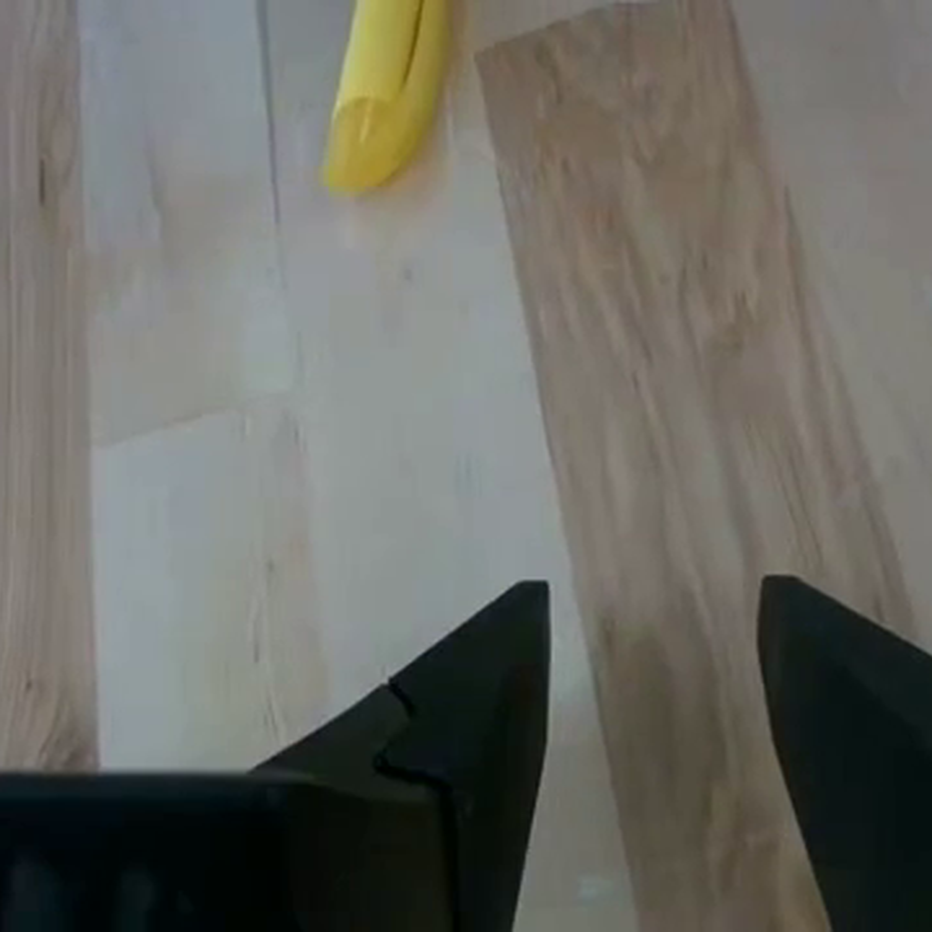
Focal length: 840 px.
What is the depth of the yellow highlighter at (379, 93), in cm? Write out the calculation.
Actual size ≈ 1.7 cm
Opposite edges: (339, 85), (435, 105)
Size in the image = √((435 − 339)² + (105 − 85)²) = 98 px
Depth = focal length × actual size / size in the image = 840 × 1.7 / 98 = 14.6 cm
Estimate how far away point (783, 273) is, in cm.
13.2
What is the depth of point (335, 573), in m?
0.139
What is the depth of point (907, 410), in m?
0.123
